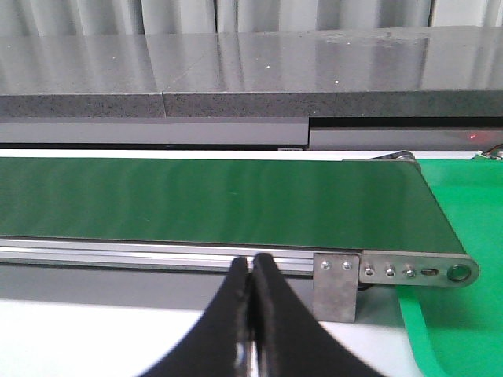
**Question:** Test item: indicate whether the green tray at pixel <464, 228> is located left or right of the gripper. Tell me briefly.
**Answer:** Confirmed: right.

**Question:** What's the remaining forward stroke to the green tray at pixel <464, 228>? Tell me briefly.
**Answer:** Around 0.279 meters to go.

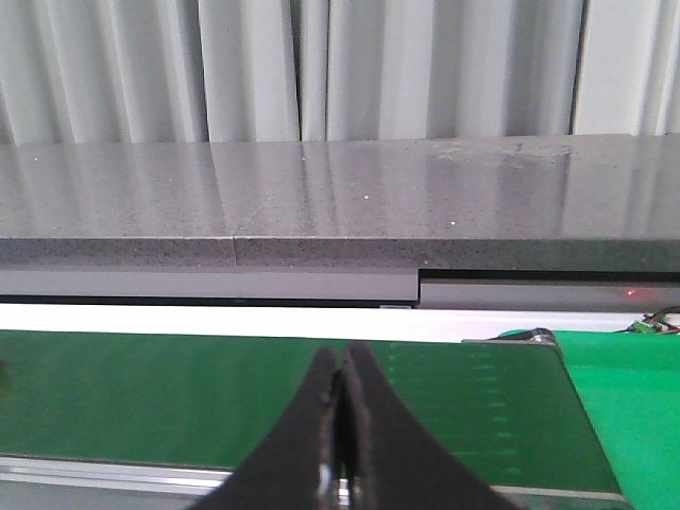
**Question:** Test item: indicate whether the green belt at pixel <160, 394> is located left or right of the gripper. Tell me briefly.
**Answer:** Confirmed: left.

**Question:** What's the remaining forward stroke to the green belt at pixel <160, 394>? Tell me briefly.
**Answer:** Around 0.230 meters to go.

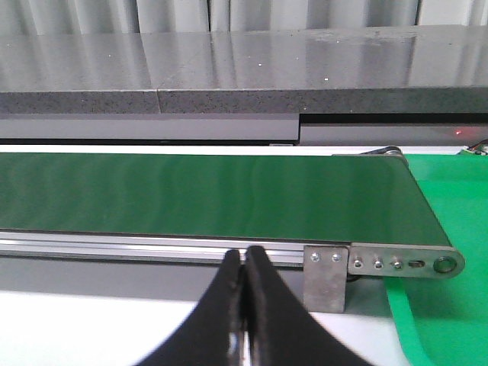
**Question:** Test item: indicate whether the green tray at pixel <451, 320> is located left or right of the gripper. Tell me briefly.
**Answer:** Confirmed: right.

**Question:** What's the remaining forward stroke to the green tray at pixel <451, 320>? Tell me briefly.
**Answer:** Around 0.145 meters to go.

